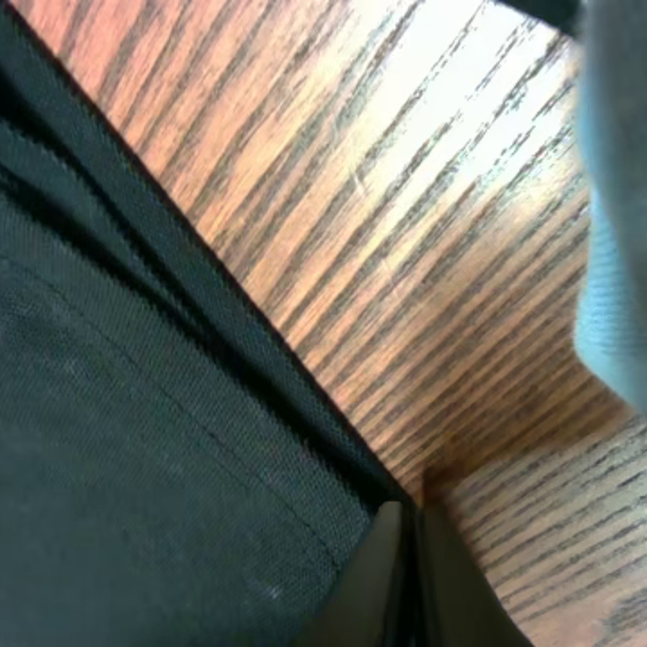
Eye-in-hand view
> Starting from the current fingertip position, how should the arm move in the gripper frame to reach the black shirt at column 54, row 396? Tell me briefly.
Looks like 8 cm to the left, 0 cm up and 3 cm forward.
